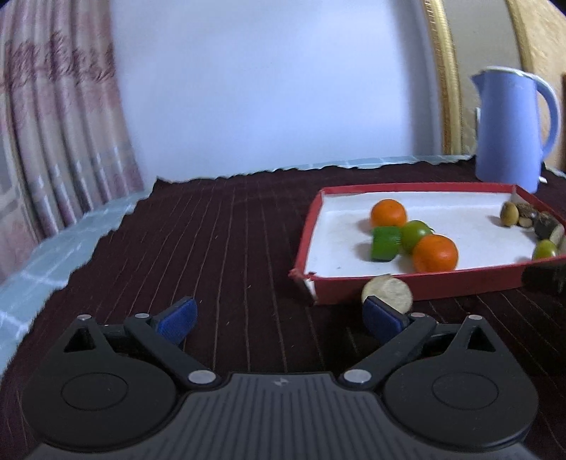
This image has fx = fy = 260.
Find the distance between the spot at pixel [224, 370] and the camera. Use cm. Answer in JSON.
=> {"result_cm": 16.4}
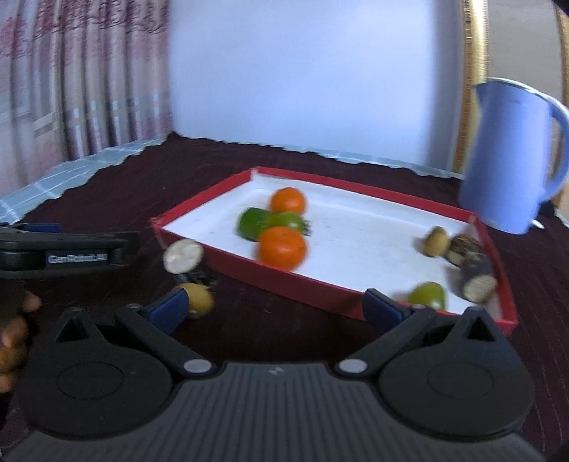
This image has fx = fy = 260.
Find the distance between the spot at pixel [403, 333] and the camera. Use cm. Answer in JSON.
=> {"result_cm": 6.9}
